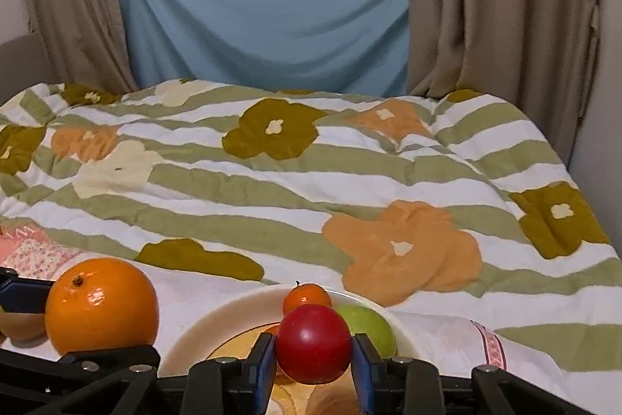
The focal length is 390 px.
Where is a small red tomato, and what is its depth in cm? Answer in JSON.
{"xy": [311, 338], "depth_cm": 13.4}
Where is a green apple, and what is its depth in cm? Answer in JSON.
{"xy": [364, 321], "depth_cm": 26.1}
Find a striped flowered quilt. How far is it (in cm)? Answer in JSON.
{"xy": [428, 207], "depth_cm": 71.4}
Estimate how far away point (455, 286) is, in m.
0.593
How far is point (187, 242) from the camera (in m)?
0.693
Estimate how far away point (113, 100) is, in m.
1.334
